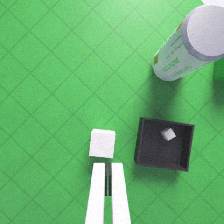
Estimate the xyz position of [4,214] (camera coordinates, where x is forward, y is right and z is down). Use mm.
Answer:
(281, -209, 199)

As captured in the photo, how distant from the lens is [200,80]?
0.953ft

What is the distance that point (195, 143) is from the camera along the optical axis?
290 mm

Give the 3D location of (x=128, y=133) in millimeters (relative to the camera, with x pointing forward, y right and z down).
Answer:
(287, 33, 43)

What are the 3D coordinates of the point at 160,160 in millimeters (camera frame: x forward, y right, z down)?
(286, 95, 95)

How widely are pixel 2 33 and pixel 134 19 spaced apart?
0.258 metres

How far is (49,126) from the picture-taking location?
0.283 metres

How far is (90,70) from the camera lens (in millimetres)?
285

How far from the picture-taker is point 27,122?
282 mm

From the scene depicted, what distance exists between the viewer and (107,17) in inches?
11.25

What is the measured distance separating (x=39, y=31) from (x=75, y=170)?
0.279m

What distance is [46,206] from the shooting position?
28.3 cm

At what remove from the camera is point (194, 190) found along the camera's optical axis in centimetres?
29.1

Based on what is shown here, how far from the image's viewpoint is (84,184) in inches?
11.22

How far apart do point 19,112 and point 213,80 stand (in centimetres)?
38.8
